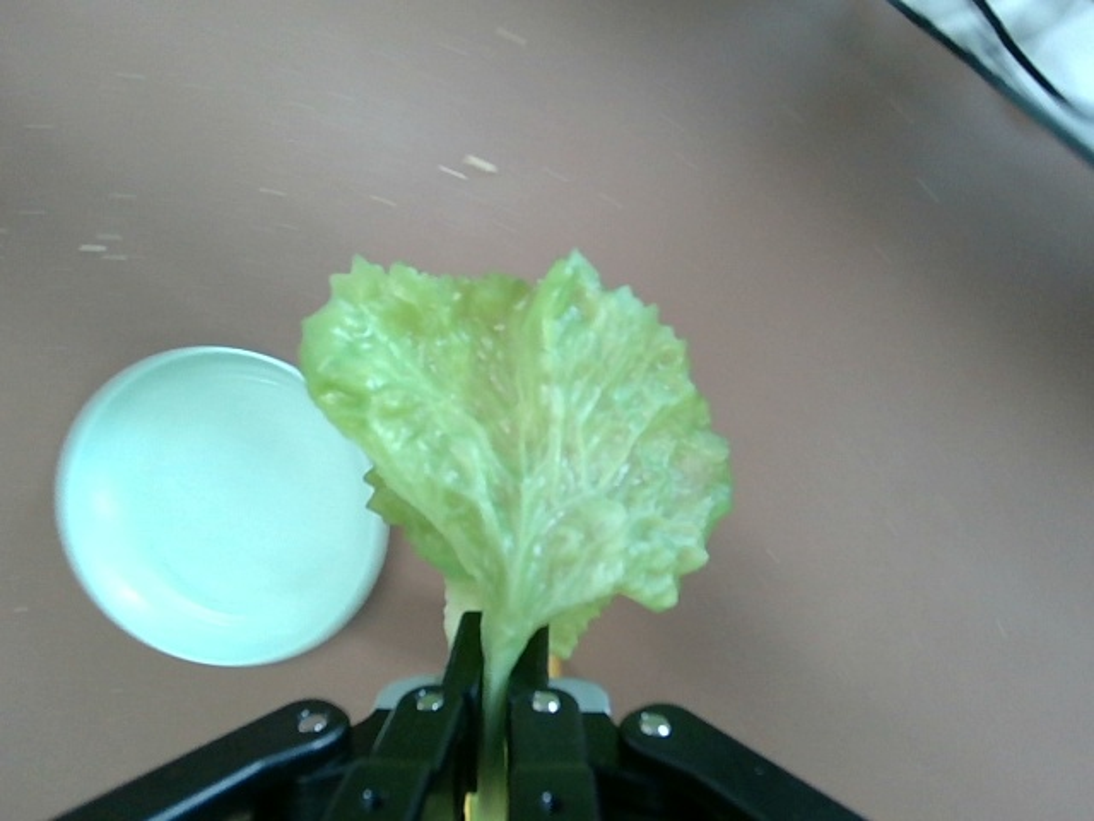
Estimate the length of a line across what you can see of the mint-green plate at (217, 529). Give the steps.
True size ~ 20.2 cm
Opposite edges: (113, 380), (318, 643)
Apparent size = sqrt((318 - 113)**2 + (643 - 380)**2) = 333 px
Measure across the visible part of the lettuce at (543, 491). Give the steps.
True size ~ 8.1 cm
Opposite edges: (414, 544), (709, 425)
Apparent size = sqrt((709 - 414)**2 + (544 - 425)**2) = 318 px
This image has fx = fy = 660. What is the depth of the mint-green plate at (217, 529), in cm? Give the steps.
Depth = focal length * true size / apparent size = 660 * 20.2 / 333 = 40.0 cm
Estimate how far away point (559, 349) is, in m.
0.161
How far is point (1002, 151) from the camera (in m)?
0.398
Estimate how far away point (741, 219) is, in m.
0.404
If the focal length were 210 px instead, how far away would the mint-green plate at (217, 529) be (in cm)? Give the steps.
Depth = focal length * true size / apparent size = 210 * 20.2 / 333 = 12.7 cm
